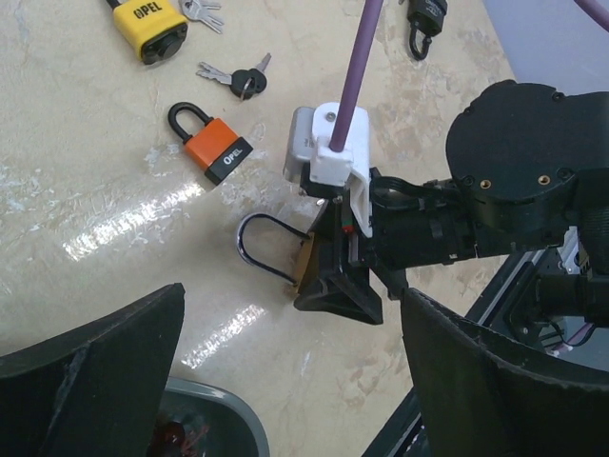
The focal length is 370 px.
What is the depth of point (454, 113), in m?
0.54
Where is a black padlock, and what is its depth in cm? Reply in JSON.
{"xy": [425, 16], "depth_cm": 49.8}
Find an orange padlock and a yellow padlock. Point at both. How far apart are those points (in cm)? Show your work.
Orange padlock: pixel (216, 148), depth ≈ 31.0 cm
Yellow padlock: pixel (153, 28), depth ≈ 28.8 cm
Offset across the image ≈ 10.0 cm
Depth offset = 31.0 - 28.8 = 2.2 cm
Distance = sqrt(offset across the image^2 + depth offset^2) = sqrt(10.0^2 + 2.2^2) = 10.2 cm
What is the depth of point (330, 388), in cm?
36.4
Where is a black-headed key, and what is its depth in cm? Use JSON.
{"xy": [245, 83], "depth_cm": 33.7}
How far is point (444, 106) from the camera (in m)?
0.53
